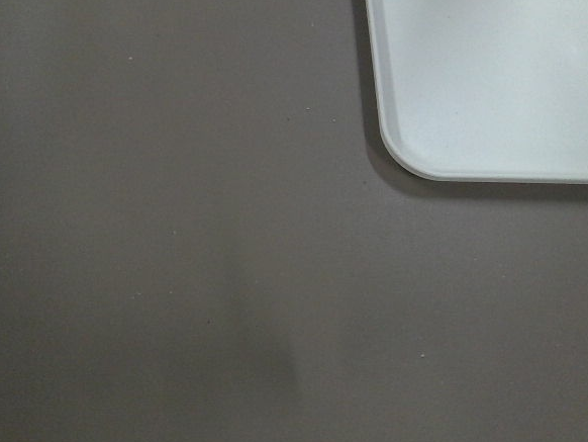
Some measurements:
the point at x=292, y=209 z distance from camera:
0.261 m
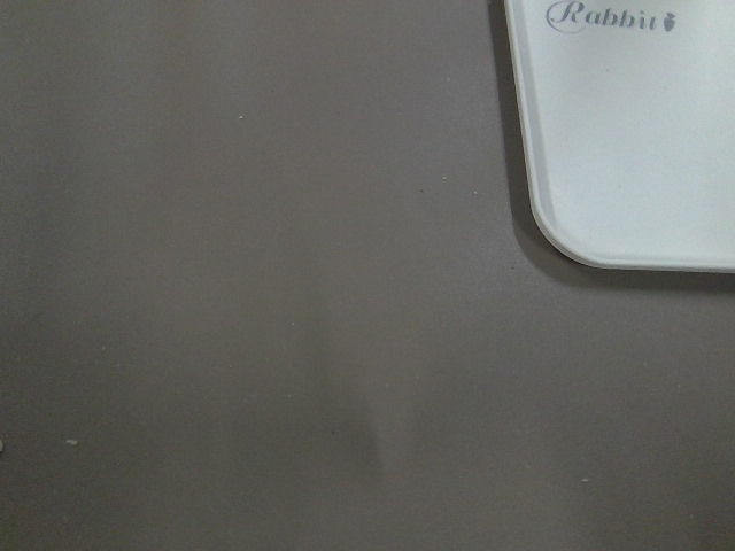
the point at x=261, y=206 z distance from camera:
0.260 m
